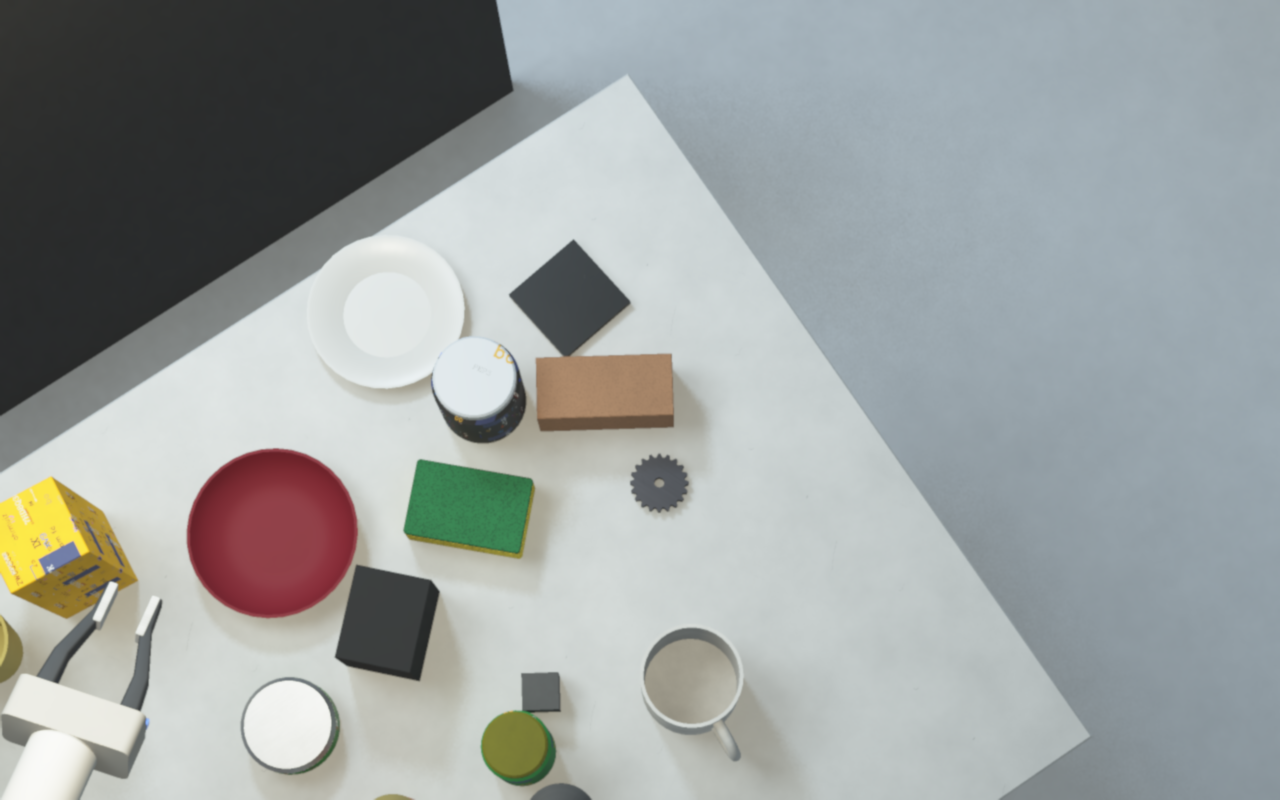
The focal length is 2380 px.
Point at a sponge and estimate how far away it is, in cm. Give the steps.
Location: (469, 508)
Edges: (409, 498), (529, 519)
Size in the image = √((529 − 409)² + (519 − 498)²) = 122 px
Real size ≈ 11.0 cm
Depth = focal length × real size ÷ size in the image = 2380 × 11.0 ÷ 122 = 214.6 cm
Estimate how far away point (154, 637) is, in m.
2.158
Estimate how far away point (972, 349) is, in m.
3.034
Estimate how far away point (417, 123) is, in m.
3.001
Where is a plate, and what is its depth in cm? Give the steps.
Location: (384, 311)
Edges: (336, 372), (432, 249)
Size in the image = √((432 − 336)² + (372 − 249)²) = 156 px
Real size ≈ 14.5 cm
Depth = focal length × real size ÷ size in the image = 2380 × 14.5 ÷ 156 = 221.2 cm
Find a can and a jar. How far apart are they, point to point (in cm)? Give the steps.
Can: at (290, 726), depth ≈ 210.5 cm
Jar: at (479, 389), depth ≈ 208.4 cm
Difference in the image plane ≈ 34.3 cm
Depth difference = 210.5 − 208.4 = 2.1 cm
Total distance = √(difference in the image plane² + depth difference²) = √(34.3² + 2.1²) = 34.4 cm
